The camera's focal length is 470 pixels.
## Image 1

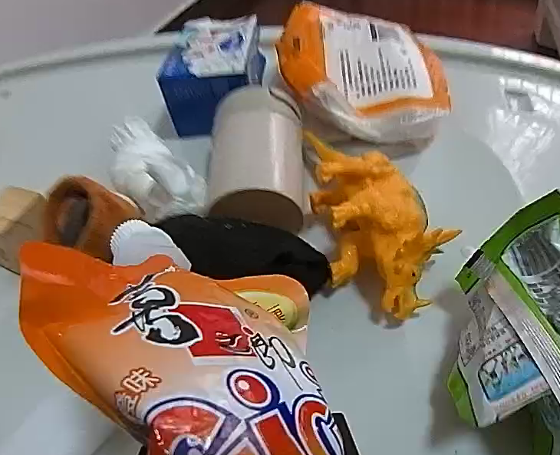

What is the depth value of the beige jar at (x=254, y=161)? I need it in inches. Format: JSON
{"value_in": 8.6}

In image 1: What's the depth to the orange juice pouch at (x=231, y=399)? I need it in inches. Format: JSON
{"value_in": 3.1}

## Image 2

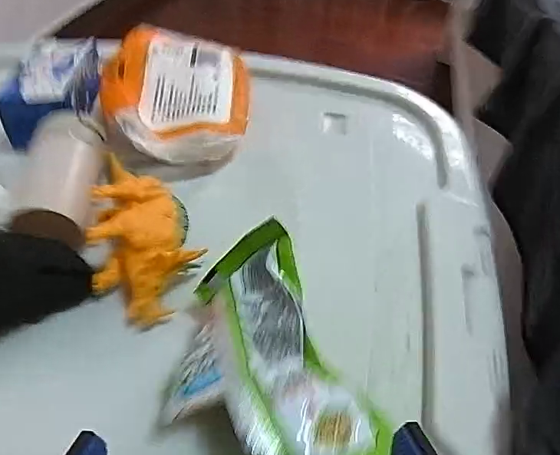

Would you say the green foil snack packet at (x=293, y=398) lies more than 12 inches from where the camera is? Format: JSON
{"value": false}

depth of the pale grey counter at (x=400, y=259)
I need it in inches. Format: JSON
{"value_in": 10.6}

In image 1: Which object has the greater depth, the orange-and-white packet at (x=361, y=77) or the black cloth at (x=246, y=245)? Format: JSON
{"value": "orange-and-white packet"}

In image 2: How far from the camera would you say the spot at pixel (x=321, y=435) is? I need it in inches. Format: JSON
{"value_in": 5.8}

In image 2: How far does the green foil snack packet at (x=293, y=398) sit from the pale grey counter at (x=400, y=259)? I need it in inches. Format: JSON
{"value_in": 5.5}

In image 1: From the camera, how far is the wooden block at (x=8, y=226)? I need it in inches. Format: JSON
{"value_in": 8.8}

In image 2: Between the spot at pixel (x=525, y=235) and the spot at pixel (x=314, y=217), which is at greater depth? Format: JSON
{"value": "spot at pixel (x=525, y=235)"}

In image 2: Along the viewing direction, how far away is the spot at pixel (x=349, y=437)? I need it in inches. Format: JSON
{"value_in": 6.0}

